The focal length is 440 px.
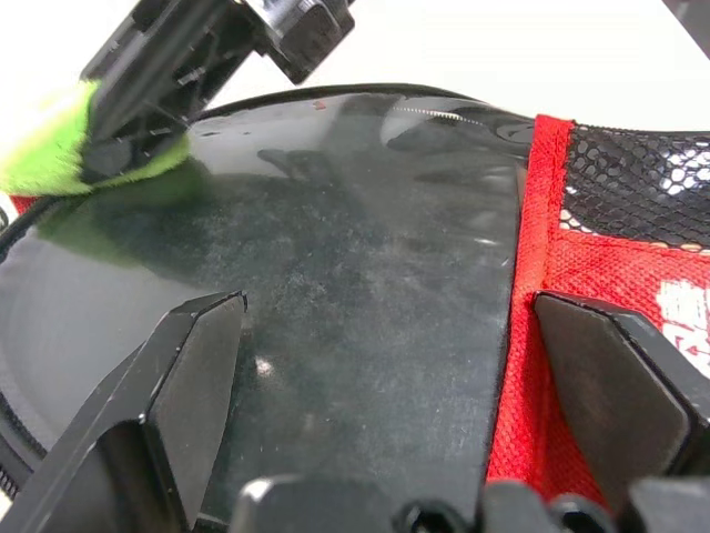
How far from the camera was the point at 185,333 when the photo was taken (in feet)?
0.244

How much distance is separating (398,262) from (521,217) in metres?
0.039

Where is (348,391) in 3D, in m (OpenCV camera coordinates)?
(-0.001, 0.029, 0.103)

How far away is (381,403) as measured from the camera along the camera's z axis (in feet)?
0.329

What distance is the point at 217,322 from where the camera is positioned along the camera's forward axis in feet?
0.294

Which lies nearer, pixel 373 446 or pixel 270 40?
pixel 373 446

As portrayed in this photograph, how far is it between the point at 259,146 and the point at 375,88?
61 millimetres

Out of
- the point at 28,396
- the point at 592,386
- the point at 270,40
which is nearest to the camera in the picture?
the point at 592,386

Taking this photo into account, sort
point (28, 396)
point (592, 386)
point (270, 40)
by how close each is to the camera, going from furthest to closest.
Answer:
point (270, 40)
point (28, 396)
point (592, 386)

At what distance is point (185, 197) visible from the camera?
0.162 meters

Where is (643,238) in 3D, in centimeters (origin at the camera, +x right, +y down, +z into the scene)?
(8.0, -0.8, 12.0)

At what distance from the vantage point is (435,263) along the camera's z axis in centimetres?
12.7

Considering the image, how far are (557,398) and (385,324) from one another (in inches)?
1.72

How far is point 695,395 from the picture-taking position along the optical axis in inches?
2.44

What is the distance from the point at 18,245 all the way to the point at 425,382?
149mm

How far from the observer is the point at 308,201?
0.504ft

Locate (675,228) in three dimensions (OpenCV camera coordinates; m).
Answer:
(0.090, -0.011, 0.120)

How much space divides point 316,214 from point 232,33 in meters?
0.060

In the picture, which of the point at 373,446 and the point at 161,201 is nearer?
the point at 373,446

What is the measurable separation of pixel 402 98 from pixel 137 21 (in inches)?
4.15

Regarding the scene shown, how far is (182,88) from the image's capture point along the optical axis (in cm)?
13.2

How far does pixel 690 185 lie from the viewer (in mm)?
126

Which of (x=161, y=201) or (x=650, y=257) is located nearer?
(x=650, y=257)
